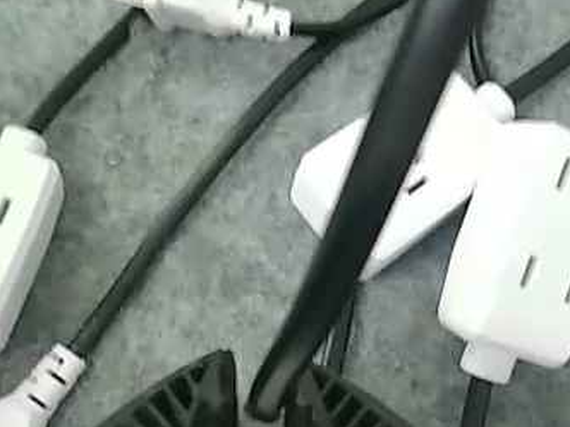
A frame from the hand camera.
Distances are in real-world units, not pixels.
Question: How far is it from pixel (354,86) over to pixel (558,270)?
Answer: roughly 7.8 cm

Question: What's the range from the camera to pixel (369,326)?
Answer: roughly 18.9 cm

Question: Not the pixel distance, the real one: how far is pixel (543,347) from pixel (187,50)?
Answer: roughly 12.7 cm

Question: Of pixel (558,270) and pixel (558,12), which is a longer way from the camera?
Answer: pixel (558,12)

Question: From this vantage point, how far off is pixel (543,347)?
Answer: roughly 16.7 cm

